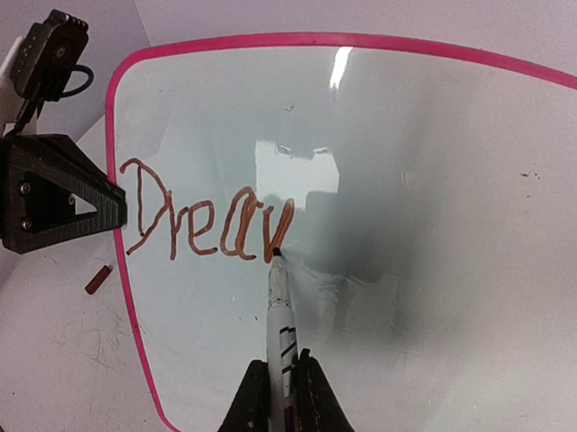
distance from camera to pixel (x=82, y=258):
0.38 m
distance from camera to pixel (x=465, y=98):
0.10 m
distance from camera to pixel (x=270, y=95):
0.12 m
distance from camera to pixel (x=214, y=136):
0.13 m
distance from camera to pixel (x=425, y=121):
0.11 m
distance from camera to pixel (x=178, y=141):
0.14 m
